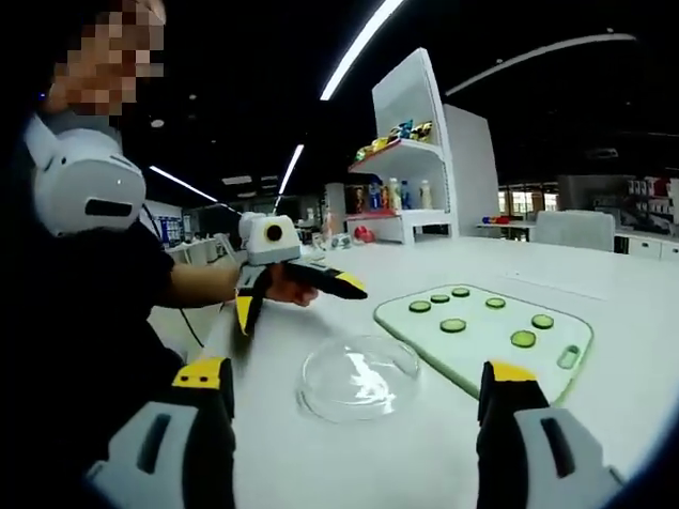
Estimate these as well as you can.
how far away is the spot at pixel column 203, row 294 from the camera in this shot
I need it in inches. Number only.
15.1
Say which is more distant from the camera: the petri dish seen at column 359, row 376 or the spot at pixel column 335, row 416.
petri dish seen at column 359, row 376
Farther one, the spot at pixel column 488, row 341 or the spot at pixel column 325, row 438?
spot at pixel column 488, row 341
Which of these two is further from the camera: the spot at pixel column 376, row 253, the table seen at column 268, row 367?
spot at pixel column 376, row 253
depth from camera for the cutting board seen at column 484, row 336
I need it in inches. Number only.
7.9
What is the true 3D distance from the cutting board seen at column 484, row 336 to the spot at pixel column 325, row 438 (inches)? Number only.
7.7
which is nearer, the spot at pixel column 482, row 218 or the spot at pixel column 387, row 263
spot at pixel column 387, row 263
